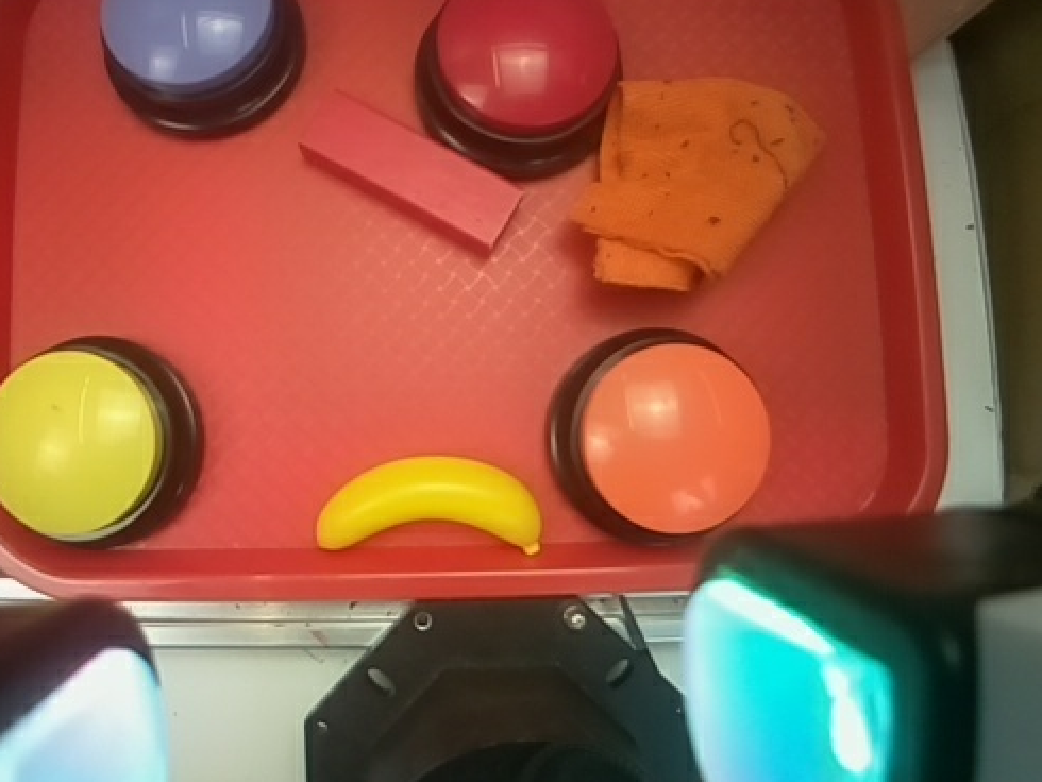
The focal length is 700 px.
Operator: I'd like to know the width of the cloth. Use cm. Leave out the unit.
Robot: 7.8
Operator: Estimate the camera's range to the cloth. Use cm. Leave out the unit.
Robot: 28.4
